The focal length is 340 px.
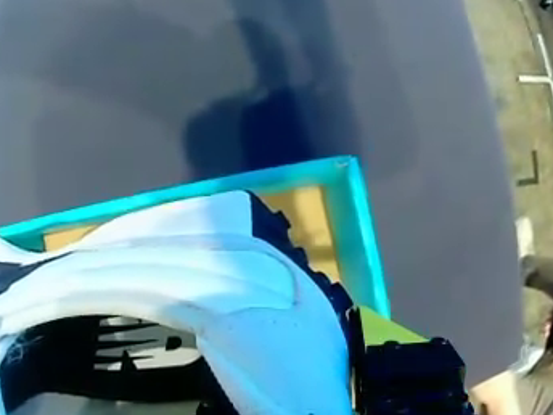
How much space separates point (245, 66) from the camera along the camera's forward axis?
358mm

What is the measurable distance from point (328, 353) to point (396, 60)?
0.37 meters

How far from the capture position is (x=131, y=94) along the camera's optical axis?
0.36 meters

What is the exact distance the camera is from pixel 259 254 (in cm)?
10.7

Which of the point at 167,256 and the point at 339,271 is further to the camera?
the point at 339,271

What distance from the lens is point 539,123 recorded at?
1.11 m

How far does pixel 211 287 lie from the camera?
0.10 meters

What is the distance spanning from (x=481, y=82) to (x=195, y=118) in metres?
0.36

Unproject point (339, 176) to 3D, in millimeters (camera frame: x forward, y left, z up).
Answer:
(253, -48, 24)

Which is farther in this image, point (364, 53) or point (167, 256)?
point (364, 53)

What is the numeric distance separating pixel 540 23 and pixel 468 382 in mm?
1665

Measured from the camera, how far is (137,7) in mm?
356

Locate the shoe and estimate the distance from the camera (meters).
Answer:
(148, 299), 0.093 meters

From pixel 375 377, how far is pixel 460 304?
0.36 metres

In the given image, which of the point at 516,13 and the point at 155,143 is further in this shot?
the point at 516,13

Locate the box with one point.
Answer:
(348, 216)

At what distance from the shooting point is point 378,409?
0.07 metres

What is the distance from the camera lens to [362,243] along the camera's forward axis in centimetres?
22.5

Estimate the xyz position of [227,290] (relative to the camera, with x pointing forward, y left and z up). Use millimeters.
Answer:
(94, 14, -23)
